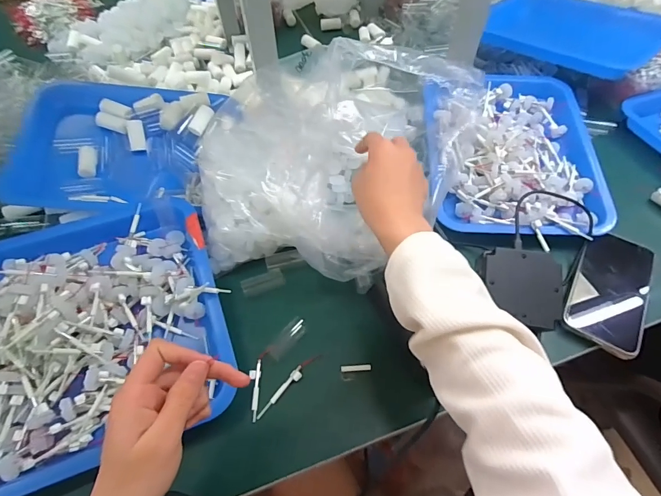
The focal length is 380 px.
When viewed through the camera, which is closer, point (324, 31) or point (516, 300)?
point (516, 300)

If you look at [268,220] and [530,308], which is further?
[268,220]

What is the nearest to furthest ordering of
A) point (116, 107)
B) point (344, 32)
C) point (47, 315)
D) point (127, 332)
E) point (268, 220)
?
1. point (47, 315)
2. point (127, 332)
3. point (268, 220)
4. point (116, 107)
5. point (344, 32)

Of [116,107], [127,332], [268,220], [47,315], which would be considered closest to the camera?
[47,315]

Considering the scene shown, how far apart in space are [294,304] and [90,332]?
206 millimetres

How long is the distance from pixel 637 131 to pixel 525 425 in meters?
0.57

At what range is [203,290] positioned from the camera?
1.299ft

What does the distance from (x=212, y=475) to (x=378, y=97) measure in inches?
22.36

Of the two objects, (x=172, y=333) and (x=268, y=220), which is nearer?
(x=172, y=333)

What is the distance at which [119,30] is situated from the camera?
0.77m

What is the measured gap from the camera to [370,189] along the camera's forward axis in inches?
13.99

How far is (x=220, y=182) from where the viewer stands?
0.44m

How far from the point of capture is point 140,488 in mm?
239

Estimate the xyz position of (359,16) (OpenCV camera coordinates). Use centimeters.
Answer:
(6.2, -49.8, 82.0)

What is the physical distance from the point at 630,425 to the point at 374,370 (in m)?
0.61

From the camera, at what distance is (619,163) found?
562 mm

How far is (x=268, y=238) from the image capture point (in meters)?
0.45

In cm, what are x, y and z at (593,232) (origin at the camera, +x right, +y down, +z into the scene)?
(32.1, -1.9, 46.6)

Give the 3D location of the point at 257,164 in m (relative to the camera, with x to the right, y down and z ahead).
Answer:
(-0.086, -0.099, 0.453)

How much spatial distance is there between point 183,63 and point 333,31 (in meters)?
0.33

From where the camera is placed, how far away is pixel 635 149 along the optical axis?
0.57 m

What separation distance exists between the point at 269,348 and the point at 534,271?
28.5 centimetres

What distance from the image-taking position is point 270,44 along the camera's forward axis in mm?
460
